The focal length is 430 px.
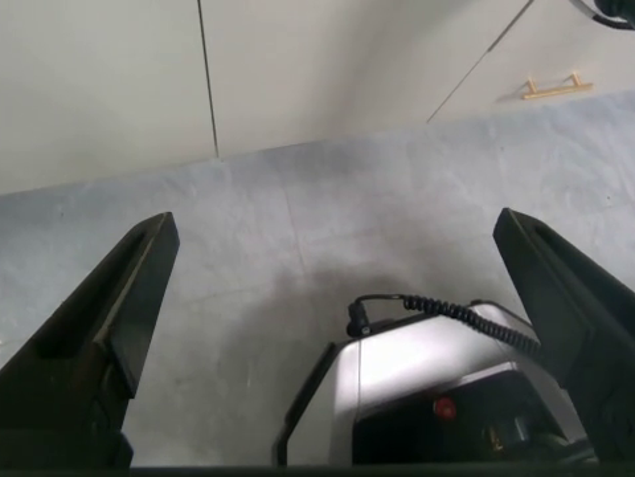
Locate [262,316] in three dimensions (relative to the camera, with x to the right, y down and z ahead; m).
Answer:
(-0.099, 0.137, 0.765)

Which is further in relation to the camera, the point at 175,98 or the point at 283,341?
the point at 283,341

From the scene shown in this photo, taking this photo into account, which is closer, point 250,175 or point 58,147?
point 58,147

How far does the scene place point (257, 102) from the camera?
569 mm

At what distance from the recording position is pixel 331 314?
31.07 inches

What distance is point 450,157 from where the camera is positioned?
0.915 meters

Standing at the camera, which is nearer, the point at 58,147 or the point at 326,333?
the point at 58,147

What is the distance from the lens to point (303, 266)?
80.2 cm

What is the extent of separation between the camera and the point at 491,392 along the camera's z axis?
0.579 m

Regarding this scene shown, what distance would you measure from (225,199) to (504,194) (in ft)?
1.893

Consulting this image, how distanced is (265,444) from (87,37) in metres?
0.630

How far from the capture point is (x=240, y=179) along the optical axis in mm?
816

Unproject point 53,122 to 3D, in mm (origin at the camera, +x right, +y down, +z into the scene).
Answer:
(-306, -134, 489)

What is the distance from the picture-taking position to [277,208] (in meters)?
0.818

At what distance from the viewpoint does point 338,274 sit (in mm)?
810

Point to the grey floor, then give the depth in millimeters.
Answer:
[322, 211], 835 millimeters

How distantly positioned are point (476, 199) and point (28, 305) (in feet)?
2.805

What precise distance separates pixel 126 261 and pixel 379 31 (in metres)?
0.460
